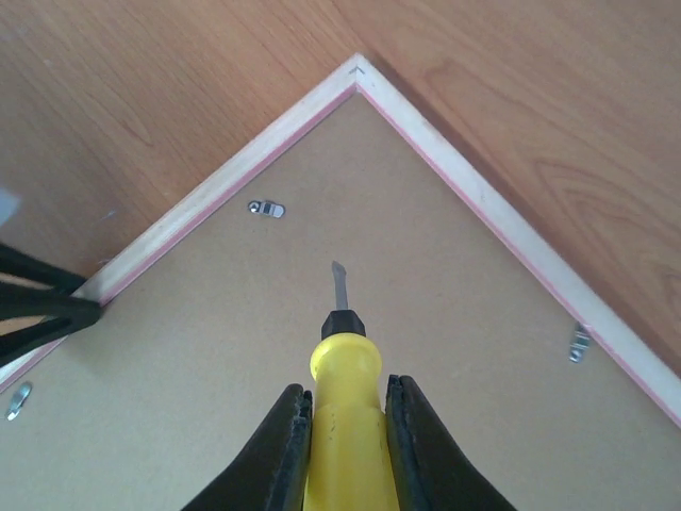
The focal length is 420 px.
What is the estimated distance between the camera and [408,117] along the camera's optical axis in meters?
0.26

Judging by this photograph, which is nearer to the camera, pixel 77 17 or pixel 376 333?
pixel 376 333

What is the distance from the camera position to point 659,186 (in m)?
0.25

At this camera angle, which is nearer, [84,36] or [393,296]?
[393,296]

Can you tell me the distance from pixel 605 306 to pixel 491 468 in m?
0.11

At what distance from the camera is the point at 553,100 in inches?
10.34

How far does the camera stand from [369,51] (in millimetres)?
279

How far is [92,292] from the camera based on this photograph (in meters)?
0.26

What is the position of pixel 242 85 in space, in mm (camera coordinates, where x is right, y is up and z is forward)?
(-67, 115, 284)

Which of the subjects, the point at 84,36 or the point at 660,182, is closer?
the point at 660,182

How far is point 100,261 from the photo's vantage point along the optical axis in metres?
0.28

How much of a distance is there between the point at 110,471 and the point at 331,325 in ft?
0.73

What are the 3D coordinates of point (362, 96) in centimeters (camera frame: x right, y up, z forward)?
(1.5, 10.4, 27.4)

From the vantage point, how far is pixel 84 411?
0.26 metres

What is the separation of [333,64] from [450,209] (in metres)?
0.13

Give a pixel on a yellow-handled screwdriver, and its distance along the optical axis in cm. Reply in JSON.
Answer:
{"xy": [343, 357], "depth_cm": 10.1}

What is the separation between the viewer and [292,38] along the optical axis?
28.5 centimetres

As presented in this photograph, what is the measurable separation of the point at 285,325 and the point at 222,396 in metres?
0.06
